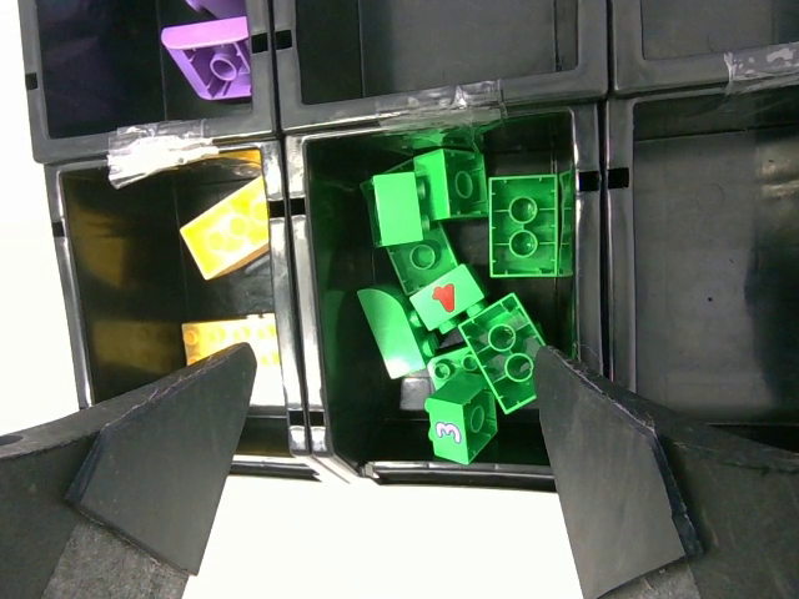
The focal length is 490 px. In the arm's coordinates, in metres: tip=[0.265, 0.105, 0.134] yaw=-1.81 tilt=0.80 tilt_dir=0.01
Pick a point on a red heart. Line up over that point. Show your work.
Red heart: pixel (447, 297)
Spot straight below the gripper: (445, 317)
Offset right in the picture ~ 0.001 m
Offset up in the picture ~ 0.009 m
Picture right, in the arm's axes = (cos(yaw), sin(yaw)) = (cos(-1.81), sin(-1.81)) = (-0.237, -0.972)
Picture up, in the arm's axes = (-sin(yaw), cos(yaw)) = (0.972, -0.237)
Move = offset right * picture right + offset up * picture up = 0.001 * (-0.237, -0.972) + 0.009 * (0.972, -0.237) = (0.009, -0.003) m
Goal = tip + move = (0.265, 0.105) + (0.009, -0.003) = (0.274, 0.102) m
Distance to move = sqrt(0.009**2 + (-0.003)**2) = 0.009 m
Lined up already (within 0.02 m)? 0.009 < 0.02, so yes
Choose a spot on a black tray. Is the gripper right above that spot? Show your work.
Black tray: pixel (437, 106)
Spot straight below the gripper: (445, 317)
Offset right in the picture ~ 0.006 m
Offset up in the picture ~ 0.083 m
Picture right, in the arm's axes = (cos(yaw), sin(yaw)) = (cos(-1.81), sin(-1.81)) = (-0.237, -0.972)
Picture up, in the arm's axes = (-sin(yaw), cos(yaw)) = (0.972, -0.237)
Move = offset right * picture right + offset up * picture up = 0.006 * (-0.237, -0.972) + 0.083 * (0.972, -0.237) = (0.079, -0.026) m
Goal = tip + move = (0.265, 0.105) + (0.079, -0.026) = (0.344, 0.079) m
Distance to move = sqrt(0.079**2 + (-0.026)**2) = 0.083 m
Lined up (within 0.02 m)? 0.083 >= 0.02, so no
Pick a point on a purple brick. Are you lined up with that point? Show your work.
Purple brick: pixel (212, 56)
Spot straight below the gripper: (445, 317)
Offset right in the picture ~ -0.119 m
Offset up in the picture ~ 0.128 m
Picture right, in the arm's axes = (cos(yaw), sin(yaw)) = (cos(-1.81), sin(-1.81)) = (-0.237, -0.972)
Picture up, in the arm's axes = (-sin(yaw), cos(yaw)) = (0.972, -0.237)
Move = offset right * picture right + offset up * picture up = -0.119 * (-0.237, -0.972) + 0.128 * (0.972, -0.237) = (0.153, 0.085) m
Goal = tip + move = (0.265, 0.105) + (0.153, 0.085) = (0.418, 0.190) m
Distance to move = sqrt(0.153**2 + 0.085**2) = 0.175 m
Lined up (within 0.02 m)? 0.175 >= 0.02, so no
